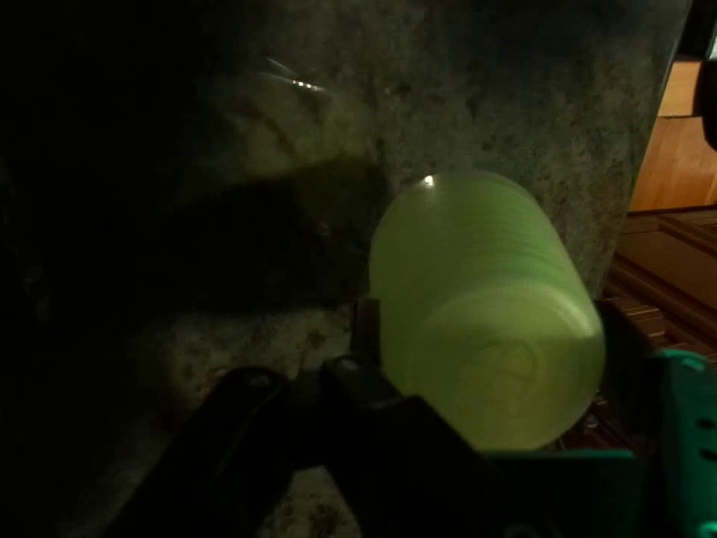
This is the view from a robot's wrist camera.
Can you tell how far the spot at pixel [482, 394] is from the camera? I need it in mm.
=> Approximately 142 mm
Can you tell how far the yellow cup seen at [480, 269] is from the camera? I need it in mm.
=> Approximately 136 mm
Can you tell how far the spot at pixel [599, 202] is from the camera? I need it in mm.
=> Approximately 333 mm
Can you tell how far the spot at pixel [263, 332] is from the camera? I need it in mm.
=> Approximately 285 mm
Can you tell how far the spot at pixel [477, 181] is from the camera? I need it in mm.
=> Approximately 177 mm
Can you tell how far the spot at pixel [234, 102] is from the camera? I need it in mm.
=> Approximately 229 mm
